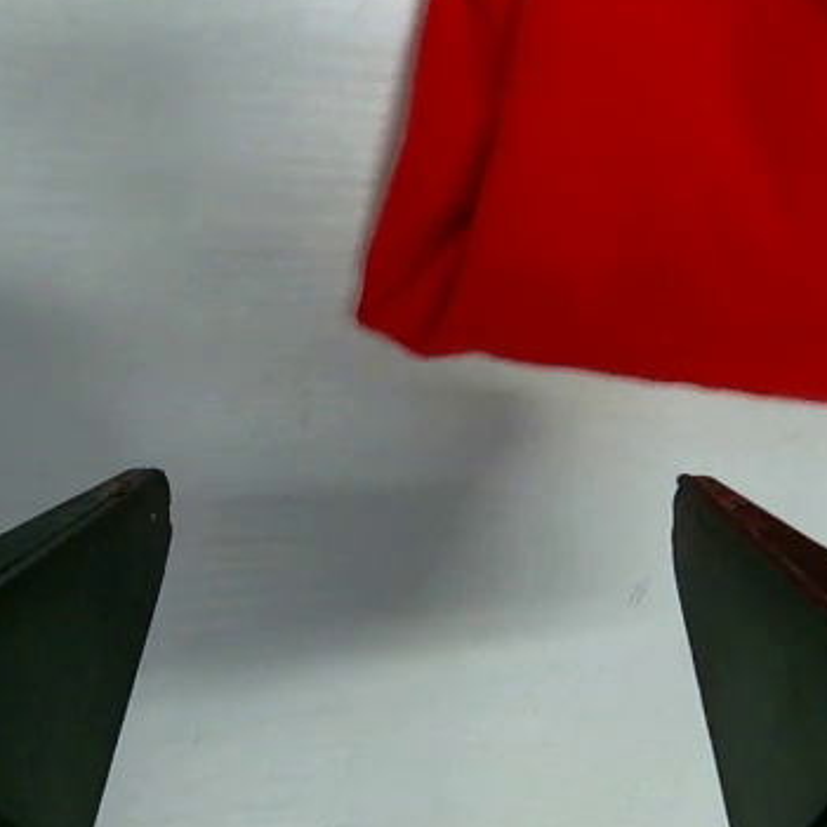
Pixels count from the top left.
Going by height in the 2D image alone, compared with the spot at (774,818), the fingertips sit higher.
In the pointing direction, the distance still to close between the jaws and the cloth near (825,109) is 7.0 cm.
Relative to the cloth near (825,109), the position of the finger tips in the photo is lower.
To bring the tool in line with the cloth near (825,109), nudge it right.
